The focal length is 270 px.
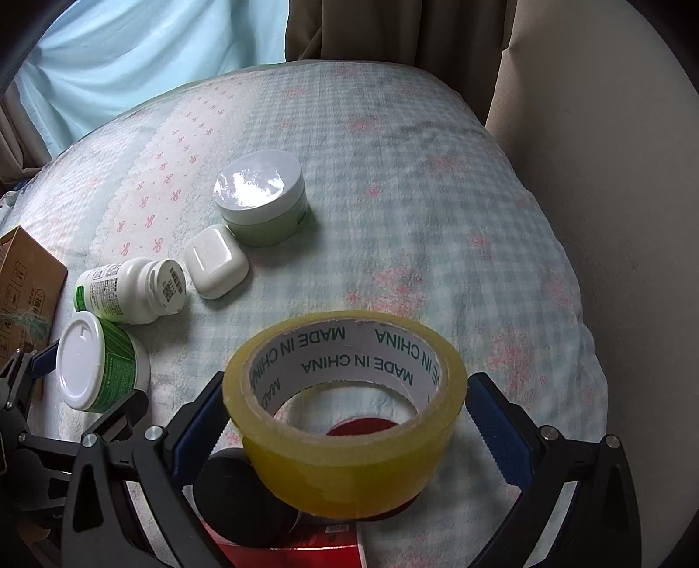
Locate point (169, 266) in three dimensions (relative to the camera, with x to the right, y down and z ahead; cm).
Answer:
(-12.4, -2.3, 15.3)

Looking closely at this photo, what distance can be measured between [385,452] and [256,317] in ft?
0.446

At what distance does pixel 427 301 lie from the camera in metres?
0.178

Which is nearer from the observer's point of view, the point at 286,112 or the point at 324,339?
the point at 324,339

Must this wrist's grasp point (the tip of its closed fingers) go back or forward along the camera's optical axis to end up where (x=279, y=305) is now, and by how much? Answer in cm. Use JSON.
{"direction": "forward", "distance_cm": 5.0}

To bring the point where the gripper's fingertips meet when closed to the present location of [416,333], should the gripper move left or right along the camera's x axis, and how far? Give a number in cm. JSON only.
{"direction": "right", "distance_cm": 2.9}

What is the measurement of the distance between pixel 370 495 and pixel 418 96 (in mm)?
460

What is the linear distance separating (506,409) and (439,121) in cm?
35.2

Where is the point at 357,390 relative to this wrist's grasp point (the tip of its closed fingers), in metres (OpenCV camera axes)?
(0.003, 0.019, 0.027)

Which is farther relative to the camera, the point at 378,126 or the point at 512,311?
the point at 378,126

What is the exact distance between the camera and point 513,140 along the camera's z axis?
41.9cm

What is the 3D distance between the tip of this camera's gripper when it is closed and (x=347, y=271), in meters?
0.081

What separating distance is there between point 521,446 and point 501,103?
672 millimetres

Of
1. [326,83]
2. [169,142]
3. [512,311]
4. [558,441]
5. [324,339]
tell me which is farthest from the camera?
[326,83]

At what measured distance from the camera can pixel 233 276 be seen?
173mm

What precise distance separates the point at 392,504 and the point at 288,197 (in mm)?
183

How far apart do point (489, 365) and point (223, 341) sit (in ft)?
0.594

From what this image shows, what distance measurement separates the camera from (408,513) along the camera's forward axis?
122mm

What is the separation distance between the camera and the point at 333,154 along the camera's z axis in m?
0.242

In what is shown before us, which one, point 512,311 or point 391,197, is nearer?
point 512,311

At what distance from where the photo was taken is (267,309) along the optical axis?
0.583 feet

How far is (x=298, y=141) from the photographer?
25.3cm

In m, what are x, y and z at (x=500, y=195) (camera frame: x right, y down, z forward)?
(0.157, -0.108, 0.234)

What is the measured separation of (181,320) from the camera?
0.567 ft

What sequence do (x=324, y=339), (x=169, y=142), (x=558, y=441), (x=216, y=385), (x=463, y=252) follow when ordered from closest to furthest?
(x=558, y=441)
(x=216, y=385)
(x=324, y=339)
(x=463, y=252)
(x=169, y=142)

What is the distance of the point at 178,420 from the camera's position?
0.236 feet

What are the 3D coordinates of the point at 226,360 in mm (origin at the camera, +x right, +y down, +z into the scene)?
(-82, 41, 163)
